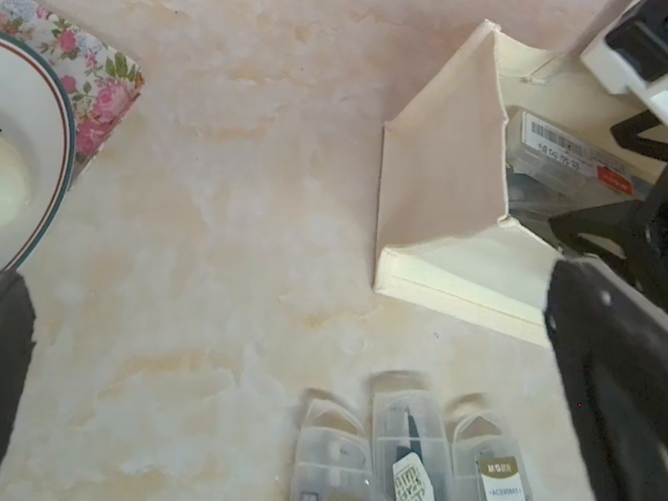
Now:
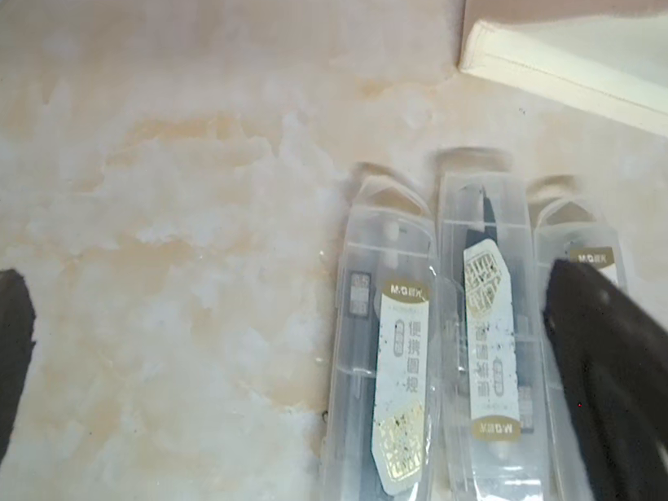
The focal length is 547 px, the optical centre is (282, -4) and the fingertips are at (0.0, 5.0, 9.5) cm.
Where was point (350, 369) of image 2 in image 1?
out of view
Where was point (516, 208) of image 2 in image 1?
[435, 423]
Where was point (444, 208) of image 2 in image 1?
[377, 428]
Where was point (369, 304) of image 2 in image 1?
out of view
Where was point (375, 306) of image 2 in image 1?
out of view
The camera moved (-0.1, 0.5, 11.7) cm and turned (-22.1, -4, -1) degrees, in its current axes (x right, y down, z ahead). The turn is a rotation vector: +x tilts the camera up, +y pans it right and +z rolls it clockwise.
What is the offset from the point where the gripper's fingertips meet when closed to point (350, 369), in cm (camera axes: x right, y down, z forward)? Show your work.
Match in image 1: out of view, so can't triangulate
Depth by eye ≈ 23.1 cm
Right of the camera ≈ 2.9 cm
Down from the camera ≈ 14.8 cm
From the fingertips = (right, down, depth) - fingertips = (2.9, 14.8, 23.1) - (0.0, 5.0, 9.5) = (2.9, 9.8, 13.6) cm
Would the fingertips close on that exact spot? no
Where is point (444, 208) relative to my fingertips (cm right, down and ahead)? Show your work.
Match in image 1: (377, 428)
Lens distortion: small
With the camera's turn undone = (377, 428) rotated by (22.1, 4, 1) degrees = (391, 159)
Parallax in x = 391 - 444 = -53 px
Pixels from centre = 391 - 282 = 109 px
Depth = (focal length * move right - pixels from centre * move ahead) / parallax = (547 * (-0.1) - 109 * 11.7) / (-53) = (-54.7 - 1275.3) / (-53) = -1330 / (-53) = 25.1 cm
Right of the camera ≈ 7.4 cm
Down from the camera ≈ 9.1 cm
From the fingertips = (right, down, depth) - fingertips = (7.4, 9.1, 25.1) - (0.0, 5.0, 9.5) = (7.4, 4.1, 15.6) cm
Would the fingertips close on that exact spot? no
